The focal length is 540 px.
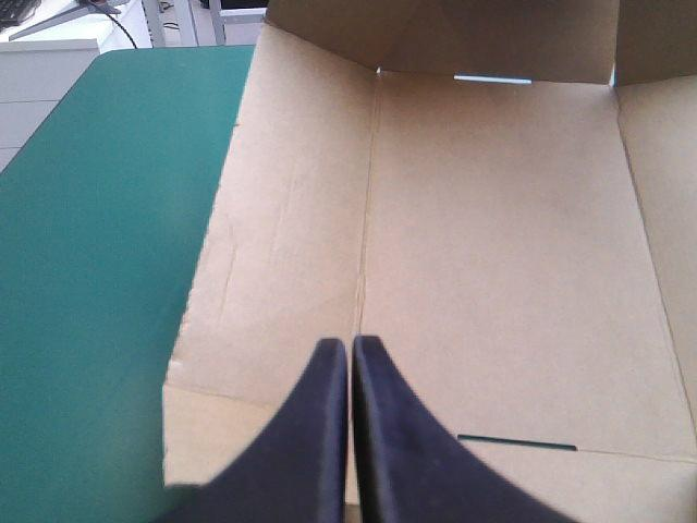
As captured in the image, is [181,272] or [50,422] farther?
[181,272]

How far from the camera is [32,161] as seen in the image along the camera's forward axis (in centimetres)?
51.2

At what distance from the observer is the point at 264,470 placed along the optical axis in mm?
69

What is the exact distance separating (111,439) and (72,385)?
0.05 meters

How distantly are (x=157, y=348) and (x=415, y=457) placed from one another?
0.970ft

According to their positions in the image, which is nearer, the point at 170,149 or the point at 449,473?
the point at 449,473

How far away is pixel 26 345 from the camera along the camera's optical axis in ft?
1.12

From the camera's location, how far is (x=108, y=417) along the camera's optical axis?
30.1cm

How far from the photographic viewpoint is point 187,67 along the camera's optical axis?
674 mm

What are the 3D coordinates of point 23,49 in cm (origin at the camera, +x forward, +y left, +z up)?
(133.9, 78.9, 45.6)

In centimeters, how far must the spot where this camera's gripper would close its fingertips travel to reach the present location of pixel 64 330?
29.4

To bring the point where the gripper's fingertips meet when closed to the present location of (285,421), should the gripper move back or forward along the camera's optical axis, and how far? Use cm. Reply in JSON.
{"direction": "back", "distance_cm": 3.8}

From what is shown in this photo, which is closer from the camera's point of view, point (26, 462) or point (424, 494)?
point (424, 494)

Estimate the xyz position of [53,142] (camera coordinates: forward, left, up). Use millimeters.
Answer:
(538, 287, 92)

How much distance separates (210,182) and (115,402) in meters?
0.22

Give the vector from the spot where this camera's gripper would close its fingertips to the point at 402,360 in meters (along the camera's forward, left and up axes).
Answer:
(0.126, -0.025, -0.026)

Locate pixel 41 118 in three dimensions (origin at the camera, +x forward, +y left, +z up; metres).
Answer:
(1.445, 0.802, 0.310)

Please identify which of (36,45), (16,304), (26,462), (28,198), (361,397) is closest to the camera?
(361,397)

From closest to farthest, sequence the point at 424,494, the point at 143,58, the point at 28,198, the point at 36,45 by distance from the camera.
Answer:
the point at 424,494 → the point at 28,198 → the point at 143,58 → the point at 36,45

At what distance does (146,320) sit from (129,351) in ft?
0.08

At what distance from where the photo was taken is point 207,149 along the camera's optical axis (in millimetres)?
520

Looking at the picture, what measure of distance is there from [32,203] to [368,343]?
44.3 centimetres

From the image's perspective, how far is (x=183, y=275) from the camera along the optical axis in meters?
0.39

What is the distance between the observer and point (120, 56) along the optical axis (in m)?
0.70

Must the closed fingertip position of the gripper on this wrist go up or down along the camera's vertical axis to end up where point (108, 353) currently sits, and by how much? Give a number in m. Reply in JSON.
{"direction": "down", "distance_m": 0.042}

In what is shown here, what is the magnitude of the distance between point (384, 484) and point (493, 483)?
0.01m

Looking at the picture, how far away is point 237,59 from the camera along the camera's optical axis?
2.256ft
